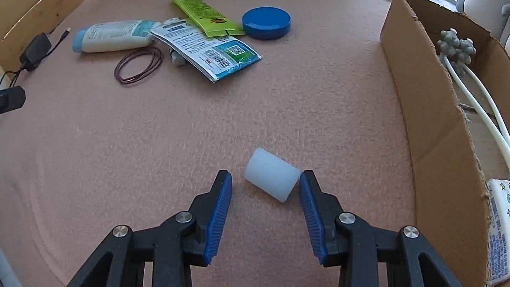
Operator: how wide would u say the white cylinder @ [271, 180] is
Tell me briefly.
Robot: The white cylinder @ [271, 180] has a width of 2.1 centimeters.
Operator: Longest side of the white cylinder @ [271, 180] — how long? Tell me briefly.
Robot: Tip to tip, the white cylinder @ [271, 180] measures about 2.9 centimeters.
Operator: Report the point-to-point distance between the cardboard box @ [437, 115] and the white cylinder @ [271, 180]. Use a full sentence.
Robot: The direct distance between the cardboard box @ [437, 115] and the white cylinder @ [271, 180] works out to 10.6 centimeters.
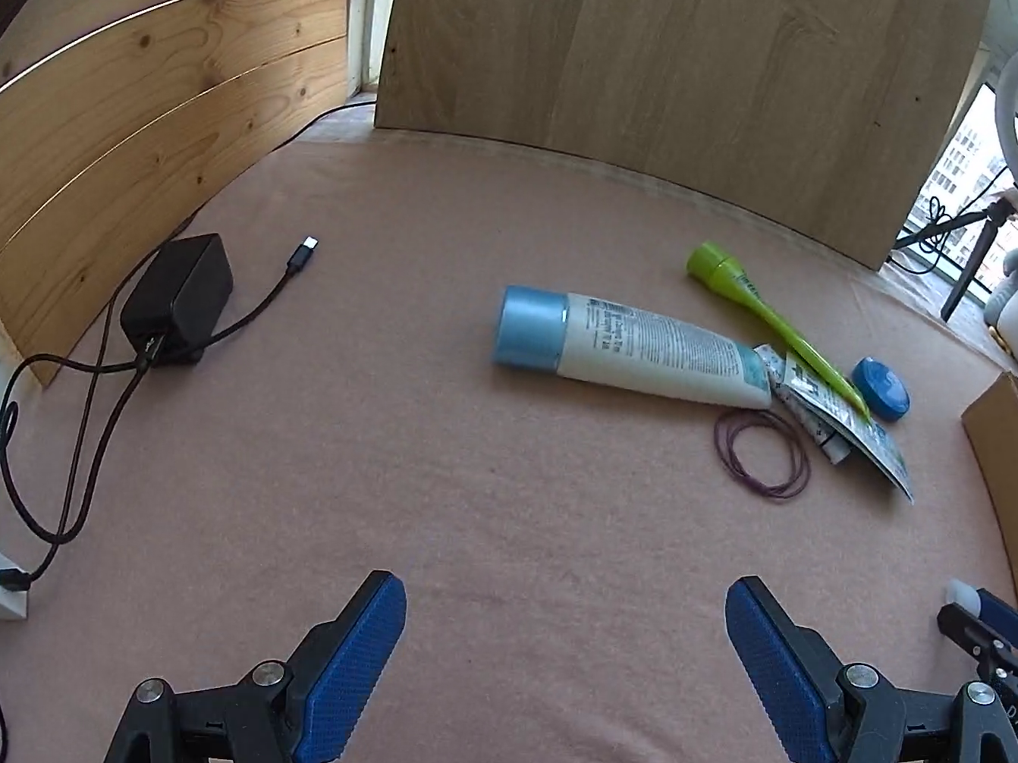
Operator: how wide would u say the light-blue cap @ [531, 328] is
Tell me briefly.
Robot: The light-blue cap @ [531, 328] has a width of 2.9 centimeters.
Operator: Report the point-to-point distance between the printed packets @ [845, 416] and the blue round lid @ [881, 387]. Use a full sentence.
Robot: The direct distance between the printed packets @ [845, 416] and the blue round lid @ [881, 387] works out to 7.5 centimeters.
